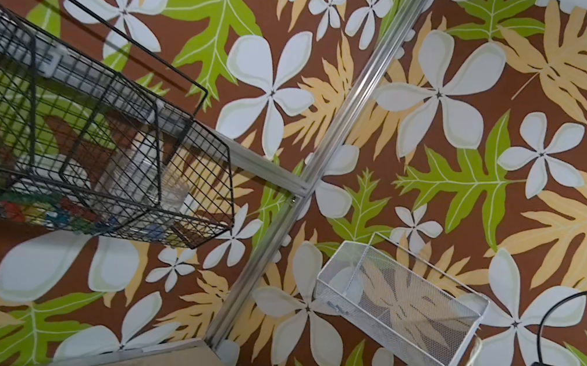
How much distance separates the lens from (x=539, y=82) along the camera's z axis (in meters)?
0.66

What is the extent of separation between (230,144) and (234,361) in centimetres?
48.9

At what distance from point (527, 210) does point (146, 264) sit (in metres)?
0.64

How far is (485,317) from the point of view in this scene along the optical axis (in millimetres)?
612

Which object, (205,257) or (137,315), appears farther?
(205,257)

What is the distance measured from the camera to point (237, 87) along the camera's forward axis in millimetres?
611

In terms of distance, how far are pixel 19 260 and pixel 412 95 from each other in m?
0.67

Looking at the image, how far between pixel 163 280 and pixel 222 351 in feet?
0.90

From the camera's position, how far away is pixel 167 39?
506 mm

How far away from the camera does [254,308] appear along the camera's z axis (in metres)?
0.86

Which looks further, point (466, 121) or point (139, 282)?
point (466, 121)

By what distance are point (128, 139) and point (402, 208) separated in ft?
1.54

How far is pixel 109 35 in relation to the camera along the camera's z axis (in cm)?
46.3

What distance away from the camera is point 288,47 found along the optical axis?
0.64 metres

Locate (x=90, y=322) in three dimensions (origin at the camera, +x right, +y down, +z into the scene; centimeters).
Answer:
(-29.9, 20.0, 62.9)

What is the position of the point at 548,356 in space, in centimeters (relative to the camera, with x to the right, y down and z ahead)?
(41.2, 26.2, 54.9)

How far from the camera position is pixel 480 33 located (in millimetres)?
740

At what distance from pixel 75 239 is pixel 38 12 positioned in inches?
10.21

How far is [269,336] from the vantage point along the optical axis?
831mm

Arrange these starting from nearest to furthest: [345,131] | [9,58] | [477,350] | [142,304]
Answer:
[9,58] → [477,350] → [142,304] → [345,131]

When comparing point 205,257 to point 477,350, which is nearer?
point 477,350

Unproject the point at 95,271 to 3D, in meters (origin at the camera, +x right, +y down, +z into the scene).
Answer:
(-0.273, 0.122, 0.598)

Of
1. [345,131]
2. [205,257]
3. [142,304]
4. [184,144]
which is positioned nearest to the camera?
[184,144]
